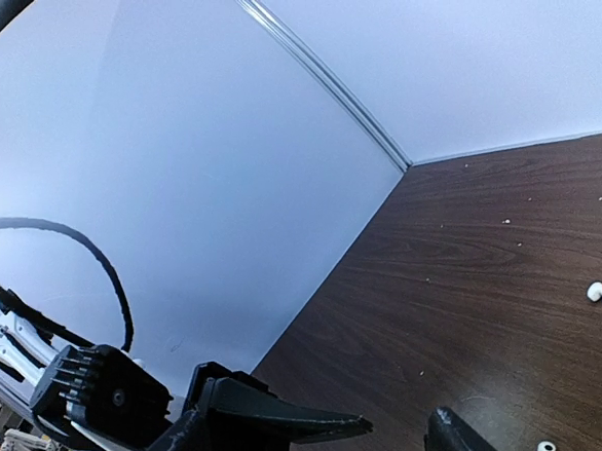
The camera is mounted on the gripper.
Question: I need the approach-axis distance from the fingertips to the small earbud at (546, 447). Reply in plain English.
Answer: 5.9 cm in the pointing direction.

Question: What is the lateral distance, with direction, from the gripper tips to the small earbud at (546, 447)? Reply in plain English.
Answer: Around 18.6 cm right.

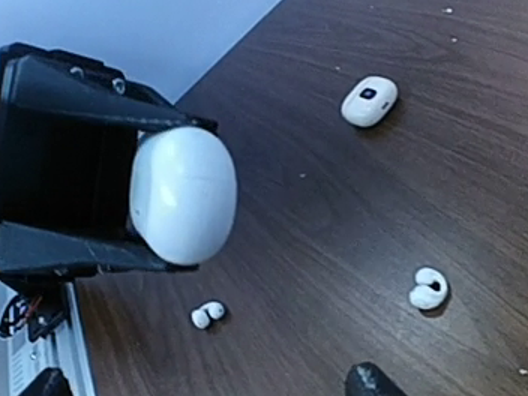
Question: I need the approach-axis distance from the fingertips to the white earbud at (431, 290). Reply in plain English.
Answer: 15.9 cm in the pointing direction.

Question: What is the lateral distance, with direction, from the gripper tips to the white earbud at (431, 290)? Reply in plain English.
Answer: Around 14.3 cm right.

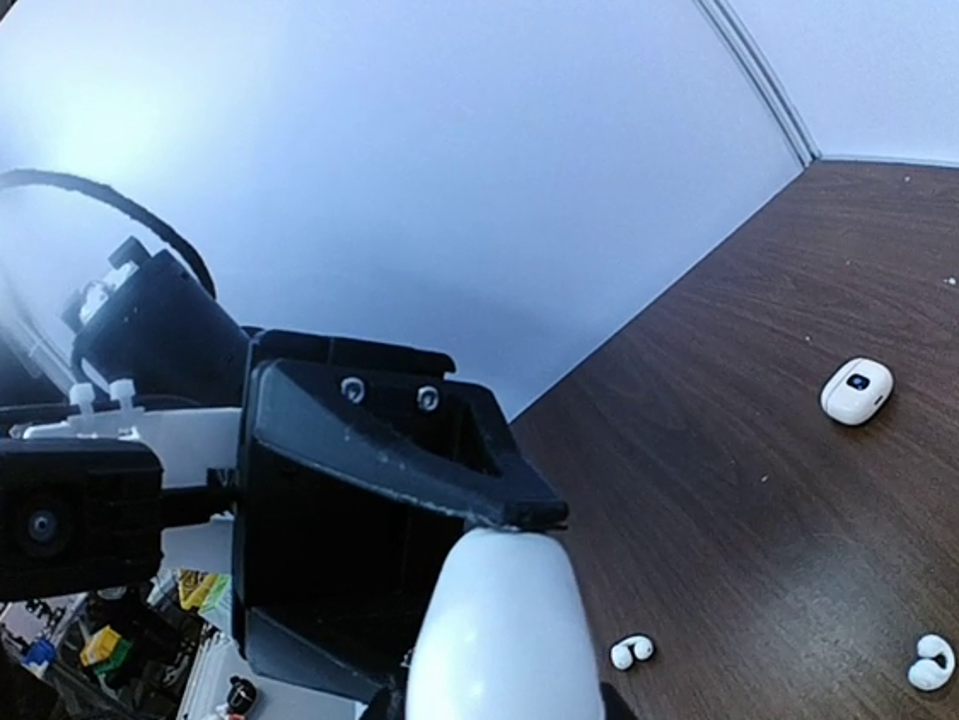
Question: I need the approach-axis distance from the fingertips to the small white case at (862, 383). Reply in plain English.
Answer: 26.2 cm in the pointing direction.

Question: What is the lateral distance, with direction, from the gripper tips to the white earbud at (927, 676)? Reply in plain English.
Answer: Around 21.1 cm right.

